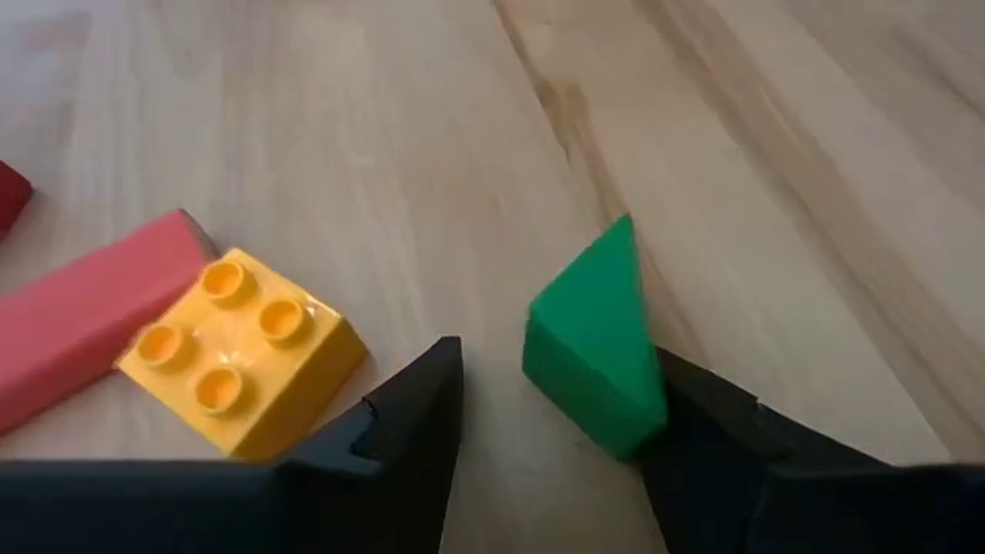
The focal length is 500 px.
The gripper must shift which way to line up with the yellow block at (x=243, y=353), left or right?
Left
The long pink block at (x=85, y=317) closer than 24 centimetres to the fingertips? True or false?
True
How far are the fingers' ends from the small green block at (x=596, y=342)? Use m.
0.024 metres
